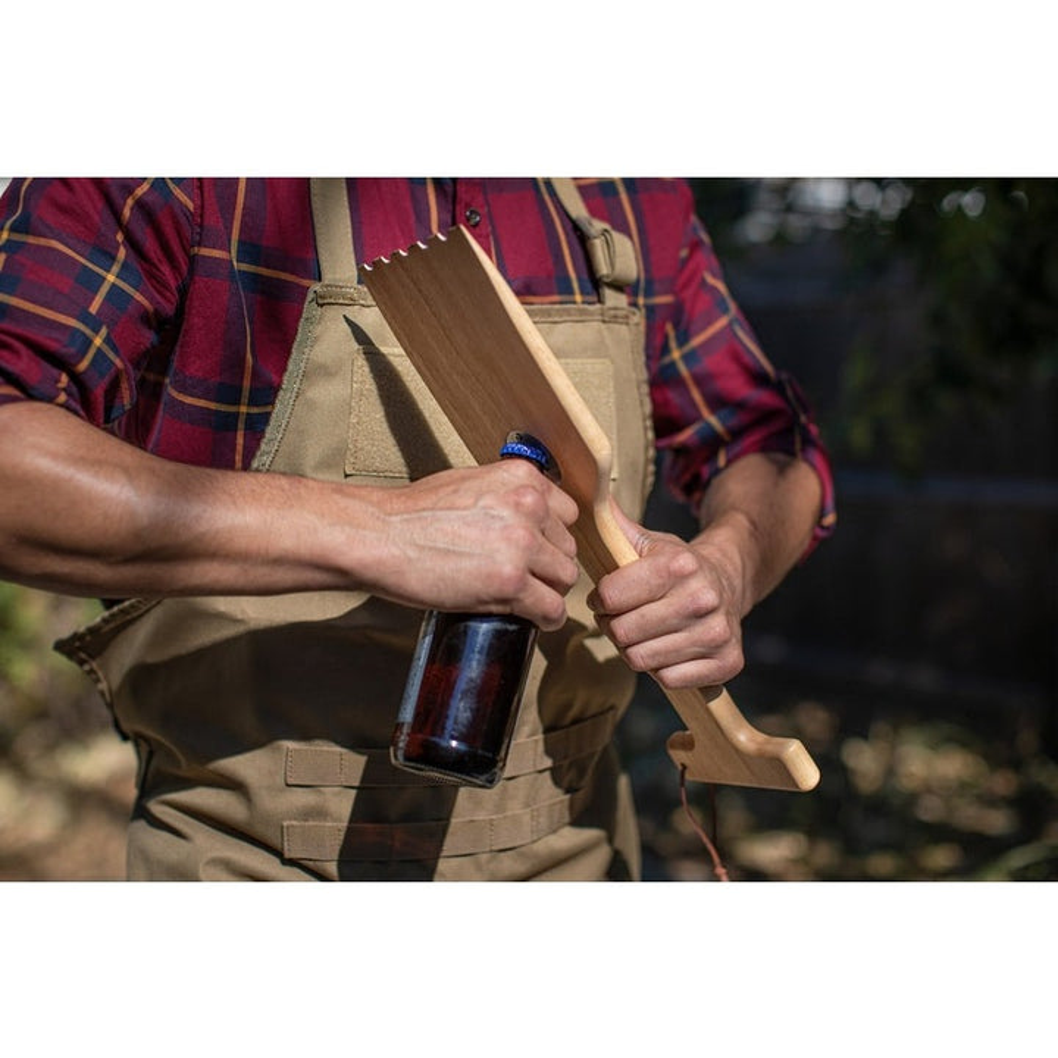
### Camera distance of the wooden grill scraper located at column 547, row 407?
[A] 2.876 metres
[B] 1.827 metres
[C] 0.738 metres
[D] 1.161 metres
[D]

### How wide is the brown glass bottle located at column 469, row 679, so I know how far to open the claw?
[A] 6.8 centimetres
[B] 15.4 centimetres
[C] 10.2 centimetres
[A]

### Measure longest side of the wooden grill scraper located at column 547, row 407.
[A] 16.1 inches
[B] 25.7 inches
[A]

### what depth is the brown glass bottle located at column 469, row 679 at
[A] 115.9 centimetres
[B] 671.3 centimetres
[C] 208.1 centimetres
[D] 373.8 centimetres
[A]

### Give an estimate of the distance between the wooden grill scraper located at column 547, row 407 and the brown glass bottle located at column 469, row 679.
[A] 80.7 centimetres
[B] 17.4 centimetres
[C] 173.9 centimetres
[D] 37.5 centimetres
[B]

